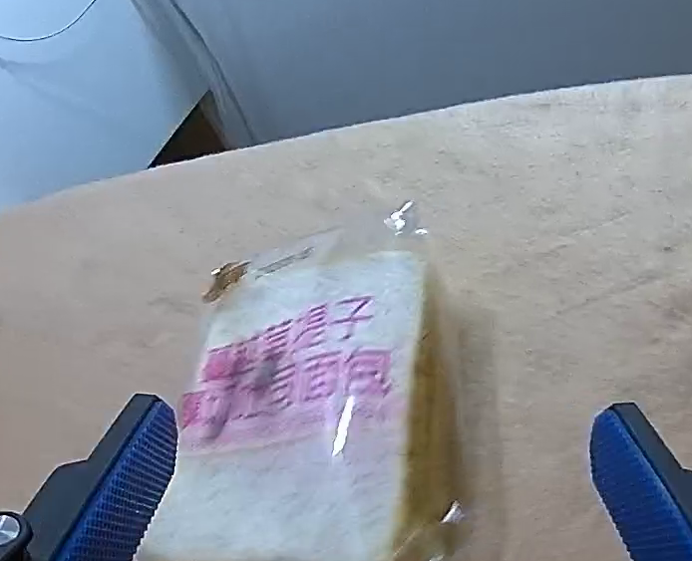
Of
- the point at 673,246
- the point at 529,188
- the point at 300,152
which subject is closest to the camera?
the point at 673,246

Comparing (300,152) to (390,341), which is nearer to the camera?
(390,341)

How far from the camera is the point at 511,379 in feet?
0.580

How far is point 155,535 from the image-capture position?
15.2cm

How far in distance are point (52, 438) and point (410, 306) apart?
0.180 meters

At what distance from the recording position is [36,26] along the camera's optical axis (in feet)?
1.946

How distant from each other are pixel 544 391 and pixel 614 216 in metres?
0.073

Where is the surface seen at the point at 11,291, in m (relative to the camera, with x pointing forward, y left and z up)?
(0.368, 0.224, -0.010)

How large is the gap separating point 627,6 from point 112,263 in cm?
58.4

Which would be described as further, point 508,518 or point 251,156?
point 251,156

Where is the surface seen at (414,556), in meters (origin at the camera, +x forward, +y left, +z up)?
(0.128, -0.015, -0.062)

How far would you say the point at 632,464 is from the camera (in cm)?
9.2

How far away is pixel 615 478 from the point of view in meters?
0.100

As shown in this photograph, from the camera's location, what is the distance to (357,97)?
0.790 m

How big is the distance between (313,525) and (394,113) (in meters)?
0.720

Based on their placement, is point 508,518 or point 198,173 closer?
point 508,518

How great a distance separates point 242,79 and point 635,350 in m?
0.768

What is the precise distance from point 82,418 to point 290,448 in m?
0.147

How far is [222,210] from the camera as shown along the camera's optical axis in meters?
0.315

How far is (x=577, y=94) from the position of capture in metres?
0.258

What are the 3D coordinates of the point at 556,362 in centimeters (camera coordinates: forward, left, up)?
(17.3, -6.2, -2.5)

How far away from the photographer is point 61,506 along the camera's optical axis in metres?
0.082

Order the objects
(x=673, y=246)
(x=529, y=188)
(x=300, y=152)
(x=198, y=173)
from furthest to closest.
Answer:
(x=198, y=173)
(x=300, y=152)
(x=529, y=188)
(x=673, y=246)
